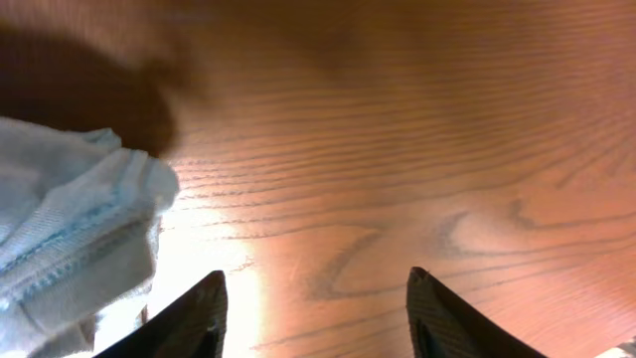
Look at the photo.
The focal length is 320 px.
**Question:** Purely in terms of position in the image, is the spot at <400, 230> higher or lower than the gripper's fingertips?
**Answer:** higher

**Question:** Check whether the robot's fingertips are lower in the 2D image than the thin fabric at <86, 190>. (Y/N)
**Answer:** Y

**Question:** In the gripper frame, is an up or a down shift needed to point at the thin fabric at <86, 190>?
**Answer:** up

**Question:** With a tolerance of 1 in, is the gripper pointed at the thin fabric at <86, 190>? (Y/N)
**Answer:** N

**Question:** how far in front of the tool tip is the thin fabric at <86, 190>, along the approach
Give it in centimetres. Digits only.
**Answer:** 2.3

